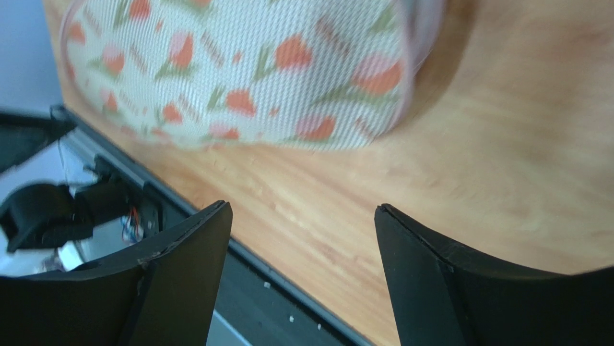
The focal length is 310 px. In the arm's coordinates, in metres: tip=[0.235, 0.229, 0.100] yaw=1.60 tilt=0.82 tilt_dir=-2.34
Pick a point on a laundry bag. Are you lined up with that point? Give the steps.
Laundry bag: at (205, 72)
Where the gripper would land, going straight down: (379, 162)
Error right in the image: about -0.093 m
Error up in the image: about 0.061 m
Image right, in the arm's axes = (cos(yaw), sin(yaw)) = (cos(1.60), sin(1.60)) = (-0.029, 1.000)
Image up, in the arm's axes = (-sin(yaw), cos(yaw)) = (-1.000, -0.029)
Move = error right * image right + error up * image up = -0.093 * (-0.029, 1.000) + 0.061 * (-1.000, -0.029) = (-0.058, -0.095) m
Goal = tip + move = (0.235, 0.229) + (-0.058, -0.095) = (0.177, 0.134) m
Distance to move = sqrt((-0.058)^2 + (-0.095)^2) = 0.111 m
Lined up (within 0.02 m)? 0.111 >= 0.02, so no
